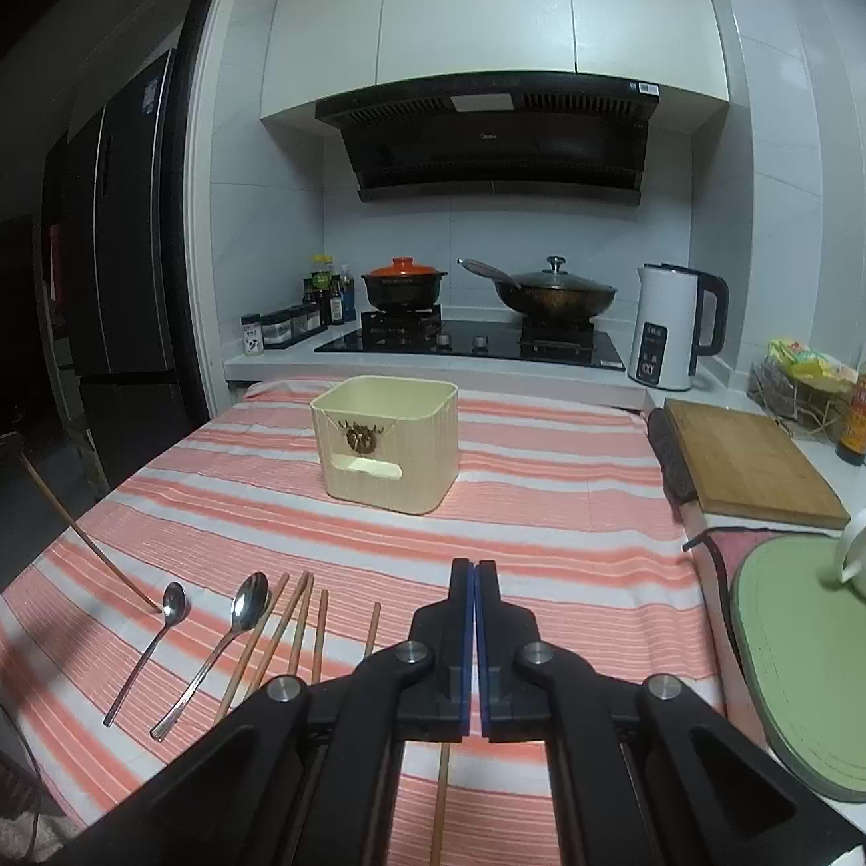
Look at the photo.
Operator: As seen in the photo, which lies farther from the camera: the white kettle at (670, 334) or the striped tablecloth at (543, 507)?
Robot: the white kettle
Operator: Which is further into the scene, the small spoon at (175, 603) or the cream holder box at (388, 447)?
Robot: the cream holder box
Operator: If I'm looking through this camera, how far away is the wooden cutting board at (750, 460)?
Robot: 44.6 centimeters
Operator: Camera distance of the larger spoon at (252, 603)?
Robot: 32.8 centimeters
